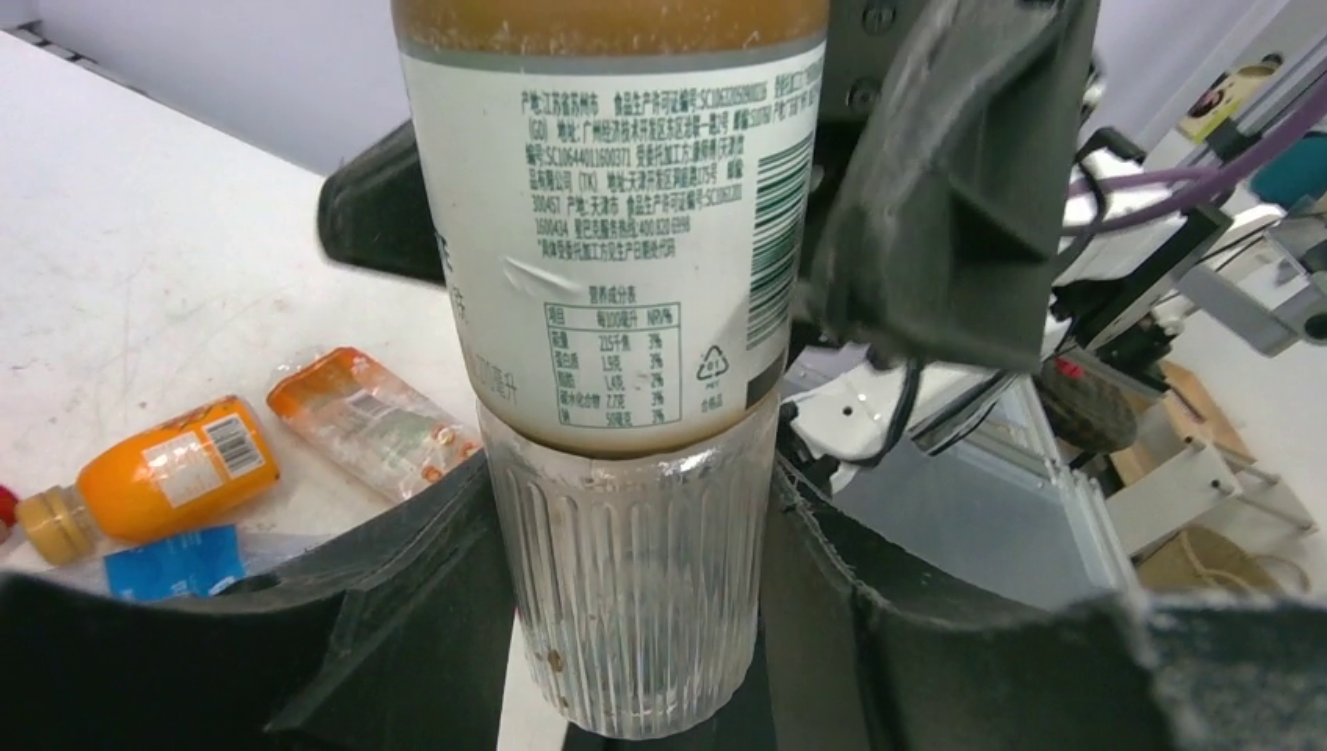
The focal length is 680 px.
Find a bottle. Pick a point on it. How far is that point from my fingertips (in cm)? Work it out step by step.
Where the fingertips would meet: at (636, 461), depth ≈ 14.9 cm
Bottle: at (191, 468), depth ≈ 37.6 cm
Ahead = object depth - fingertip depth = 37.6 - 14.9 = 22.7 cm
Right of the fingertips ≈ -25.8 cm
Down from the fingertips ≈ 3.1 cm
Straight-line distance = √(ahead² + right² + down²) = √(22.7² + (-25.8)² + 3.1²) = 34.5 cm
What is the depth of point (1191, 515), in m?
1.83
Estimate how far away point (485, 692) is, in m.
0.12
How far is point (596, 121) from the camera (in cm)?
6.8
